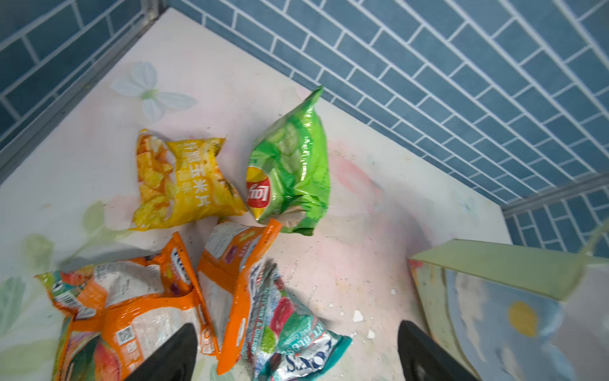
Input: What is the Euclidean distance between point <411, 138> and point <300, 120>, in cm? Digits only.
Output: 49.0
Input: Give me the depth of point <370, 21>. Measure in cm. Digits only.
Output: 40.8
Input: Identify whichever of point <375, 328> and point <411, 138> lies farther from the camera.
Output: point <411, 138>
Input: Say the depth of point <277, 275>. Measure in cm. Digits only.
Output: 30.6
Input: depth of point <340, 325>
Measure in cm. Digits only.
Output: 33.8
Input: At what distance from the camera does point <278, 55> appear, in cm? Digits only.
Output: 47.3
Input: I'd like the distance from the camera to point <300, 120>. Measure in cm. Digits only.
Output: 26.0
